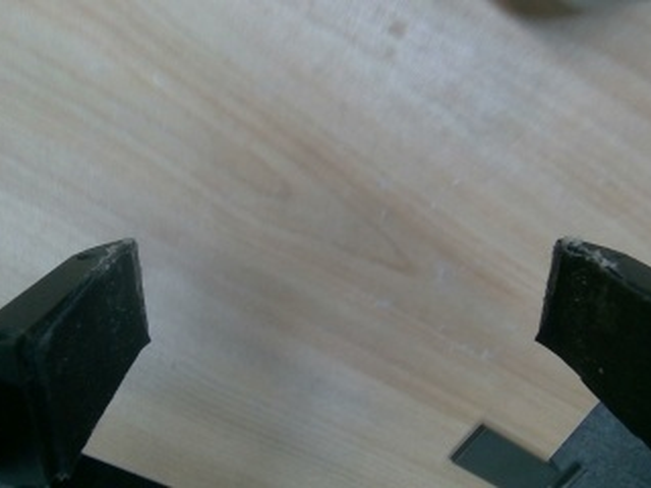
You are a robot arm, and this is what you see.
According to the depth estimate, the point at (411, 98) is 5.4 inches from the camera.
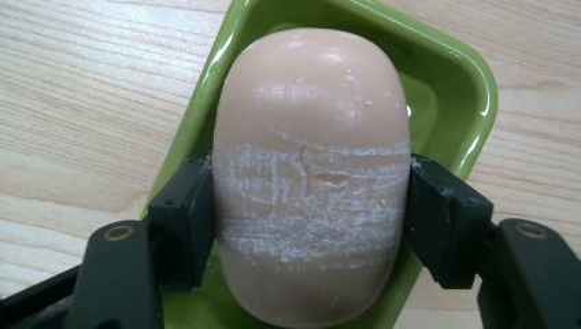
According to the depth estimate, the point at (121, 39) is 4.8 inches from the camera.
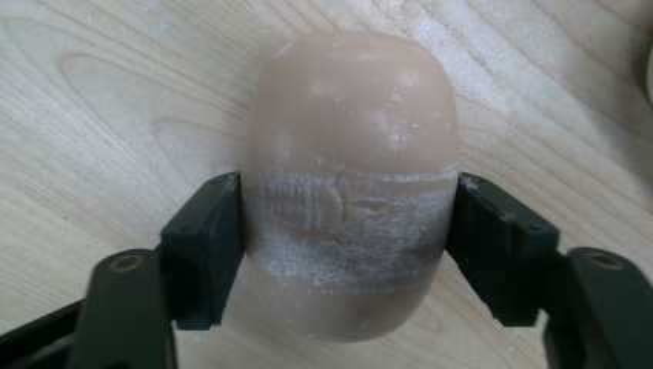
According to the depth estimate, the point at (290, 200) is 2.9 inches from the camera.
